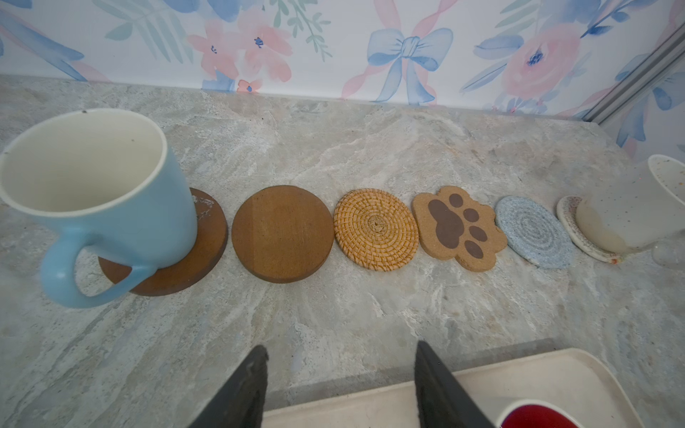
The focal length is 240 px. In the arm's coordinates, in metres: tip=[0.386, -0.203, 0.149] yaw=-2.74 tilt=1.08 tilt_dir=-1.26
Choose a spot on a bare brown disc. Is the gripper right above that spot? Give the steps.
Bare brown disc: pixel (282, 234)
Spot straight below the gripper: (309, 380)
Gap right in the image ≈ -0.038 m
Gap up in the image ≈ 0.124 m
Image right, in the arm's axes = (cos(yaw), sin(yaw)) = (cos(-2.74), sin(-2.74)) = (-0.920, -0.391)
Image up, in the arm's axes = (-sin(yaw), cos(yaw)) = (0.391, -0.920)
Move = gap right * image right + gap up * image up = -0.038 * (-0.920, -0.391) + 0.124 * (0.391, -0.920) = (0.083, -0.099) m
Target = tip + move = (0.386, -0.203) + (0.083, -0.099) = (0.469, -0.302) m
Distance to move = sqrt(0.083^2 + (-0.099)^2) = 0.129 m
Lined up (within 0.02 m)? 0.129 >= 0.02, so no
